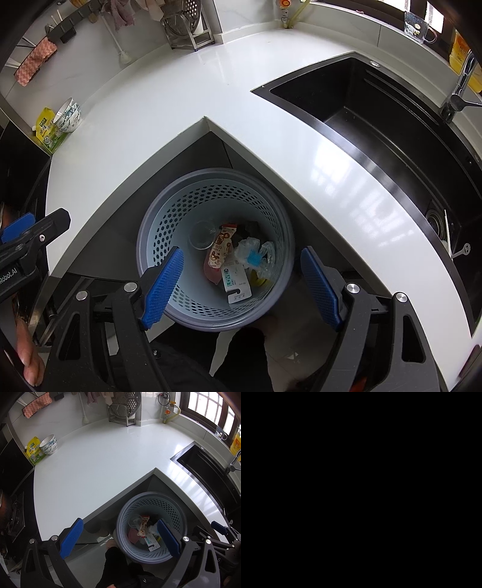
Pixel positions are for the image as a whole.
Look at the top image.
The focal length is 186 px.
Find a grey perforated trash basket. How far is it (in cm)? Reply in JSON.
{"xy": [168, 217], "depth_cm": 35.1}
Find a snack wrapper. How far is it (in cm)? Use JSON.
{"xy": [221, 246], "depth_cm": 42.8}
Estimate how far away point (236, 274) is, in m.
0.396
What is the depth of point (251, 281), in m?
0.395
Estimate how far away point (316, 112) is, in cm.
42.9
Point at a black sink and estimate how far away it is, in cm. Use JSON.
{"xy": [377, 120], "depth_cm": 42.2}
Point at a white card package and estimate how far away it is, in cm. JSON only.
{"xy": [236, 280], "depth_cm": 38.4}
